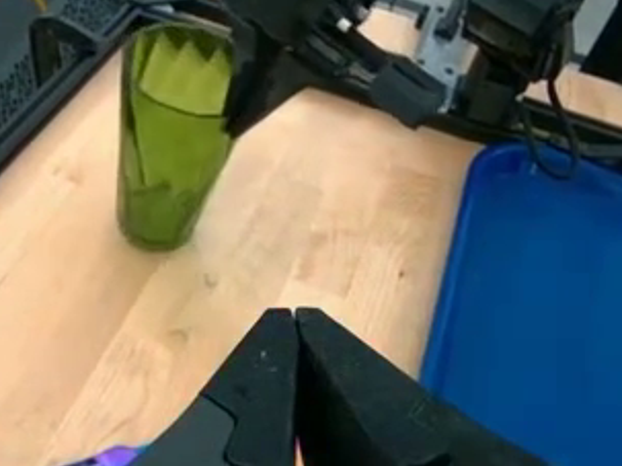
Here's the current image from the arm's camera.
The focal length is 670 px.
the yellow-green cup located at (173,132) distance from viewpoint (inches): 15.9
range the spot at pixel (157,389) to the yellow-green cup located at (173,132) (inches): 6.7
true distance the spot at pixel (159,7) to the spot at pixel (405,269) (inches): 14.8
the spot at pixel (208,83) depth (inches): 17.8
depth of the spot at pixel (173,356) (inches): 17.9
the spot at pixel (208,83) → the spot at pixel (608,187) length (inches): 15.5
range to the spot at pixel (608,187) (inches): 25.2
